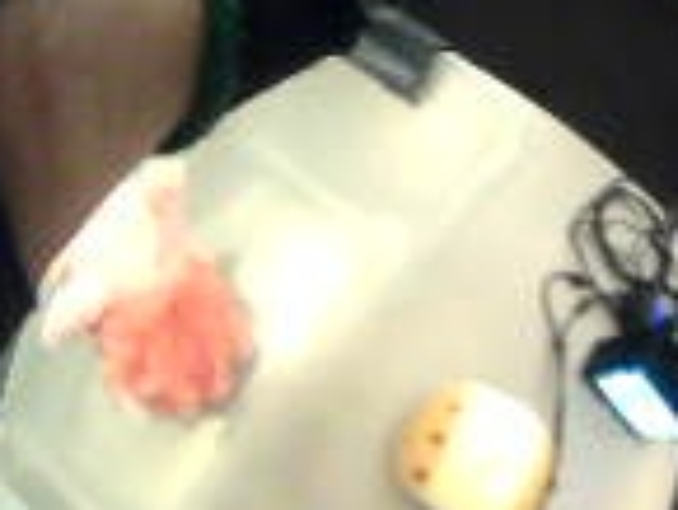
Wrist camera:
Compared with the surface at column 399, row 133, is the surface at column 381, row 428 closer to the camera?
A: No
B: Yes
B

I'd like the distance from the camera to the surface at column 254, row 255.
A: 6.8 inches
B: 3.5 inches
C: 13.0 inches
C

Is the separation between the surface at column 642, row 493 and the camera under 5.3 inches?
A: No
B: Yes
A

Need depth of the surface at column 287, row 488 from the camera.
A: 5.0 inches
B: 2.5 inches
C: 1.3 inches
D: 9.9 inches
D

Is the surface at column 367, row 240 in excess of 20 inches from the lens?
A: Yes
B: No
B

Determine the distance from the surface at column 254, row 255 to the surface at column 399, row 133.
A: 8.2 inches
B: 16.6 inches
A

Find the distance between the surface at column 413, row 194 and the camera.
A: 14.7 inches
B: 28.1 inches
A

